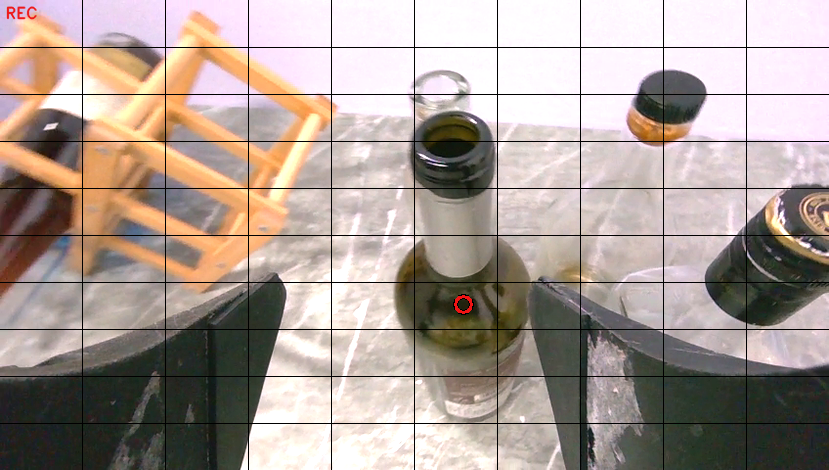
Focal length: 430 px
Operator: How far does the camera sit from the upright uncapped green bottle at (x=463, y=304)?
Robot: ~20.1 cm.
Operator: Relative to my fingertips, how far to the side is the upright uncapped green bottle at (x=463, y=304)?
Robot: Right: 2.5 cm.
